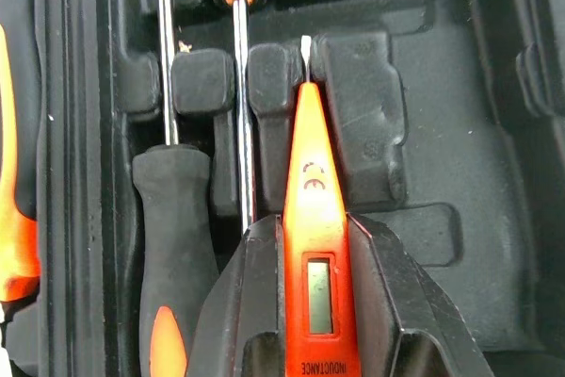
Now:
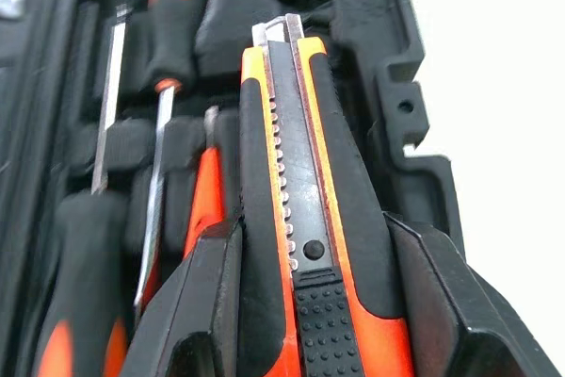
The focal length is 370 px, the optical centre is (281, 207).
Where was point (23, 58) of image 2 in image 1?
out of view
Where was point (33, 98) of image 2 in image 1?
[68, 18]
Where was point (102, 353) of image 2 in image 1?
hidden
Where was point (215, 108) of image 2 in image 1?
[306, 25]
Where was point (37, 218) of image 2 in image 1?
[107, 179]
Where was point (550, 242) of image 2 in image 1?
out of view
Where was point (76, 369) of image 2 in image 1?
[189, 352]
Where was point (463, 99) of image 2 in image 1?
out of view
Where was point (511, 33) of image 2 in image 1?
out of view
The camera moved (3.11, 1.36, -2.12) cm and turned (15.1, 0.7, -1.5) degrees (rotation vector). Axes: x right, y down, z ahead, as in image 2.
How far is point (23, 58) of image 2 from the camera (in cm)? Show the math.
In image 1: out of view, so can't triangulate
Estimated depth ≈ 14.7 cm
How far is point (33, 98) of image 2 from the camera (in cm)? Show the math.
In image 1: (68, 18)
Lens distortion: small
With the camera's turn undone = (68, 18) rotated by (-15.1, -0.7, 1.5) degrees = (85, 123)
Parallax in x = 85 − 33 = 52 px
Pixels from centre = 85 − 281 = -196 px
Depth = (focal length × move right − pixels from centre × move ahead) / parallax = (370 × 3.11 − (-196) × (-2.12)) / 52 = (1150.7 − 415.52) / 52 = 735.18 / 52 = 14.1 cm
